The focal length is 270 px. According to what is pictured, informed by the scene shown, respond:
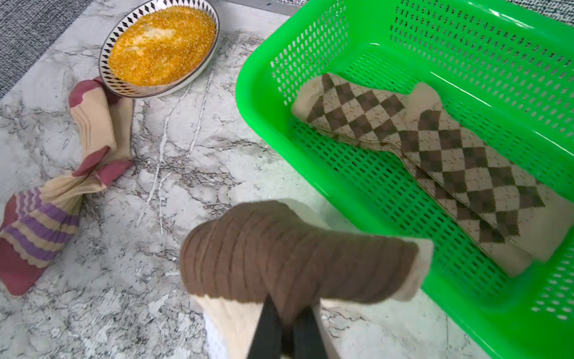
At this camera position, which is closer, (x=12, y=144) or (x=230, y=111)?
(x=230, y=111)

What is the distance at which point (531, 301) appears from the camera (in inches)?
9.81

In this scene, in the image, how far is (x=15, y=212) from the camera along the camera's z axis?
38.2cm

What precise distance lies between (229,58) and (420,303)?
0.410 meters

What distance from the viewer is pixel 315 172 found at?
0.816ft

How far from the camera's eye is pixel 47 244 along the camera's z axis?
345mm

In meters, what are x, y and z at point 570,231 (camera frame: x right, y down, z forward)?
(0.272, 0.045, 0.268)

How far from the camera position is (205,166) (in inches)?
15.07

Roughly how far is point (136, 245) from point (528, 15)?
0.494 m

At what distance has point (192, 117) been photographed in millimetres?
416

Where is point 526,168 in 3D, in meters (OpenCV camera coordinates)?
(0.262, -0.012, 0.298)

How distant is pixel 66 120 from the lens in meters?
0.457

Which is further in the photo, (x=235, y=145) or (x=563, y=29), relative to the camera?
(x=235, y=145)

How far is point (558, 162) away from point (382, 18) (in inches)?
9.95

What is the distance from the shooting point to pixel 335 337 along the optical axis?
0.950 ft

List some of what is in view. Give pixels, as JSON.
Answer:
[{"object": "cream socks", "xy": [295, 254]}]

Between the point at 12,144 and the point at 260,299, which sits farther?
the point at 12,144

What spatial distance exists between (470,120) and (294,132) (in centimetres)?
21.5
